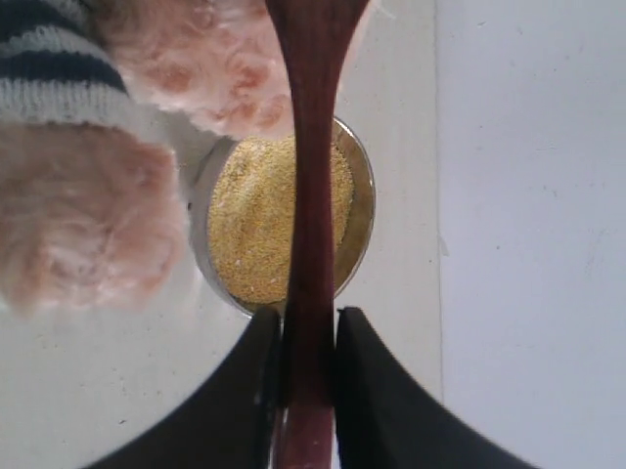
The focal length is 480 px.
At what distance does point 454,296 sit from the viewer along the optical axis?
0.53m

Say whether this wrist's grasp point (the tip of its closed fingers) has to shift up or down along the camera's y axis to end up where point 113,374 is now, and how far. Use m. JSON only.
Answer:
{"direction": "down", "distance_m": 0.070}

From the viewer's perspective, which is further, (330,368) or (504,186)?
(504,186)

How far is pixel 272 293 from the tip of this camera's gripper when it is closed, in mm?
208

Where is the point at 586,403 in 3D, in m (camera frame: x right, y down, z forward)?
(0.249, 0.171, 0.440)

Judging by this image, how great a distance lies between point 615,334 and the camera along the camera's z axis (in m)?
0.41

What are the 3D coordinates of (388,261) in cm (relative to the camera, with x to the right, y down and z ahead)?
(7.6, 4.6, 47.4)

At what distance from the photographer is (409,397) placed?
7.9 centimetres

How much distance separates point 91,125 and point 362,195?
23.5 cm

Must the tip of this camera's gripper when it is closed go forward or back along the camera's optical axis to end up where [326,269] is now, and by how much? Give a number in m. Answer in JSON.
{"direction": "back", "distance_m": 0.019}

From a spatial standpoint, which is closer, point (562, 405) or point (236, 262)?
point (236, 262)

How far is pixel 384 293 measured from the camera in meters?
0.48

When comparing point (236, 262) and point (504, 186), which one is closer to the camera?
point (236, 262)

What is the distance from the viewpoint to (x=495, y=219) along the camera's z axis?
468mm

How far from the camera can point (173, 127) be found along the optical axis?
31.0 cm

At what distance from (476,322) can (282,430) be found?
1.504ft

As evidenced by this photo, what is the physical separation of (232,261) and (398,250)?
0.747 feet

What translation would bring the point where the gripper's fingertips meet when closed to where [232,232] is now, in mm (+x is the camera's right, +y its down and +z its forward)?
(-49, -21, 182)

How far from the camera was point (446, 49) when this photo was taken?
18.26 inches

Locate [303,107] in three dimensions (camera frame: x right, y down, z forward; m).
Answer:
(-0.002, -0.022, 0.101)

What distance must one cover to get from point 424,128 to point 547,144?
0.369 ft

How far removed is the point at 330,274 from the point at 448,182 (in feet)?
1.39

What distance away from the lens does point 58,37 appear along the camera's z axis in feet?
0.45

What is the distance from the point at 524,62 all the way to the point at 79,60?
14.95 inches

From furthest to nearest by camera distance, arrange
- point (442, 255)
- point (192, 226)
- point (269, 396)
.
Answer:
point (442, 255) > point (192, 226) > point (269, 396)

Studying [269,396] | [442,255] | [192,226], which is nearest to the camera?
[269,396]

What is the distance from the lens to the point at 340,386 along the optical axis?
0.328ft
